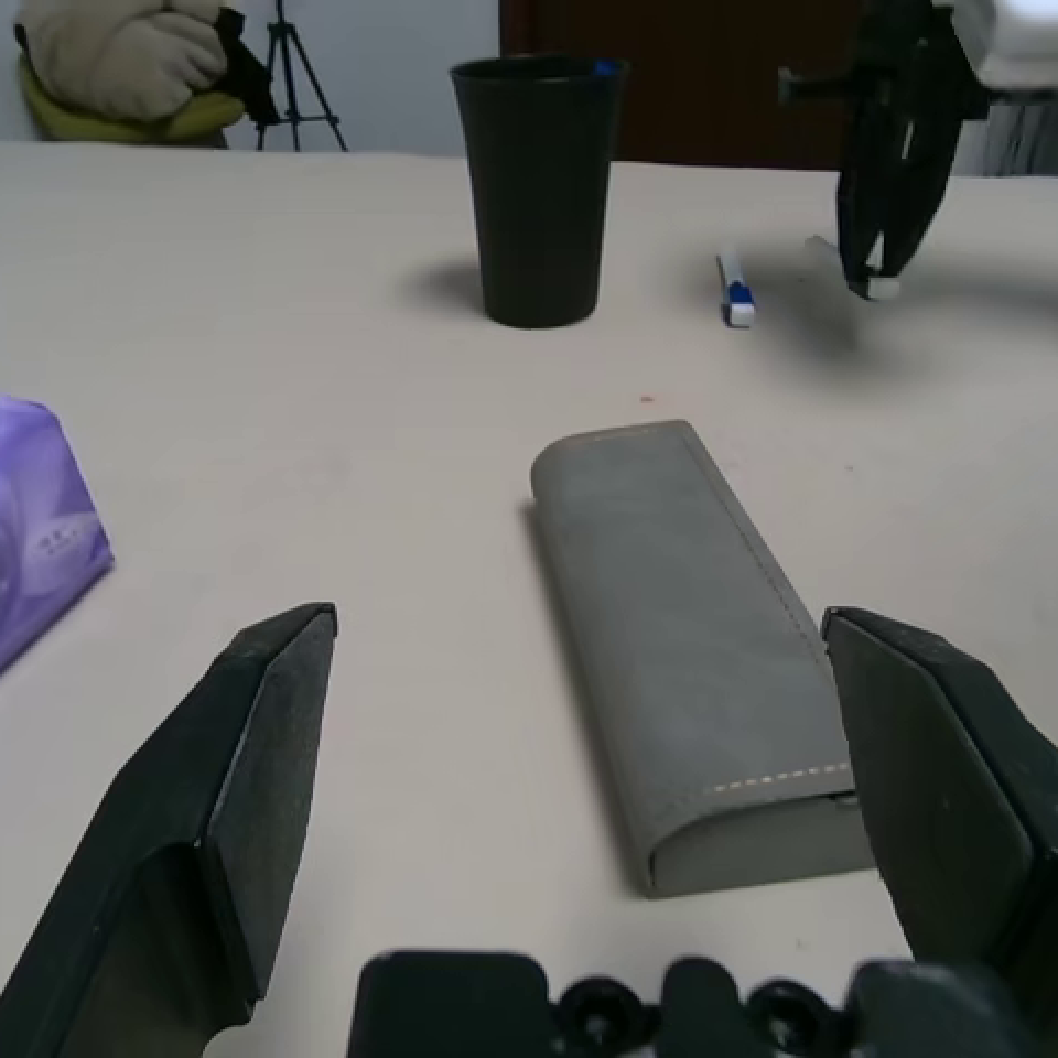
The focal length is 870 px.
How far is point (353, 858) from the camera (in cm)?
19.4
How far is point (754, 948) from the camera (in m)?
0.174
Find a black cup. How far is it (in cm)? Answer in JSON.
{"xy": [536, 111], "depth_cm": 36.7}
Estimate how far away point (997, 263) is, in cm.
48.0
